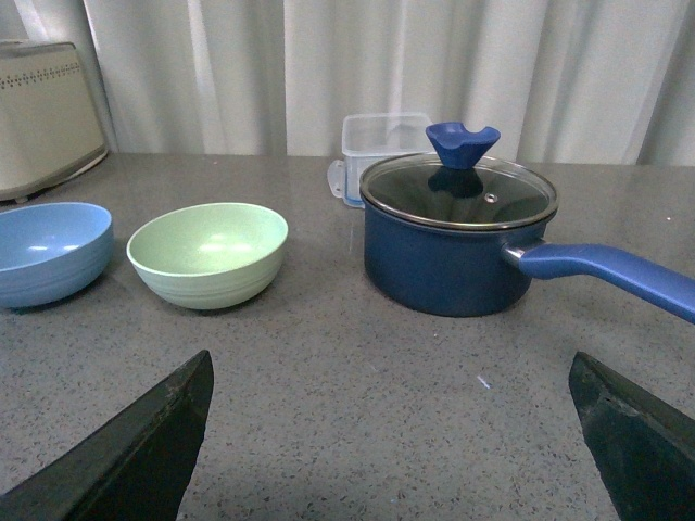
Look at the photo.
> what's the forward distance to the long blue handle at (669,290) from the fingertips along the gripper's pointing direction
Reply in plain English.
I'd say 0.122 meters.
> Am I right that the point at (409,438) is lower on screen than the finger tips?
Yes.
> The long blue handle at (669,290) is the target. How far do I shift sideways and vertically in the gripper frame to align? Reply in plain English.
It's 0.168 meters right and 0.060 meters down in the gripper's frame.
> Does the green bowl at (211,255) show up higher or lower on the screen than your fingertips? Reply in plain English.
In the photo, the green bowl at (211,255) appears higher than the fingertips.
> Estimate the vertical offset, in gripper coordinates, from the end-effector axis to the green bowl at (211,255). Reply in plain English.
The gripper's vertical error to the green bowl at (211,255), expressed in its own frame, is 0.138 meters down.
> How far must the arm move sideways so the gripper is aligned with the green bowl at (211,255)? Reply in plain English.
0.146 meters left, approximately.
